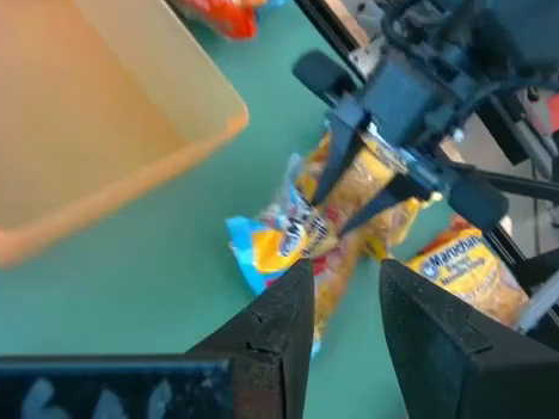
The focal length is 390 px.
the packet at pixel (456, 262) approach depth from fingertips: 29 cm
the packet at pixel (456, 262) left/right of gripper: Right
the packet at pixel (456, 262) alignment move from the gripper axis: Right by 15 cm / down by 15 cm
